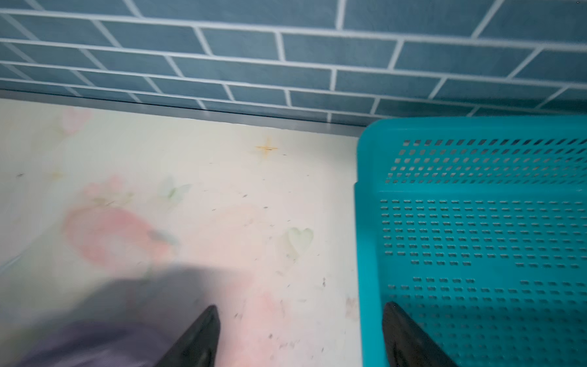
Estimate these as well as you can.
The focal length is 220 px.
The distance from the camera to the spot at x=159, y=13 comes out to 225 millimeters.
From the lens, the spot at x=521, y=343 is about 239 millimeters away.
In camera coordinates, the spot at x=489, y=261 has a depth of 268 millimeters.
Seen from the camera, the spot at x=103, y=108 lies at a depth of 385 millimeters.
Looking at the spot at x=161, y=13 and the spot at x=176, y=330, what sits nearer the lens is the spot at x=161, y=13.
Taking depth into account, the spot at x=521, y=343 and the spot at x=176, y=330 are 394 millimeters apart.
The distance from the camera to the spot at x=329, y=105 is 315 millimeters.
In the real scene, the spot at x=161, y=13 and the spot at x=103, y=108 are separated by 256 millimeters, point to point.
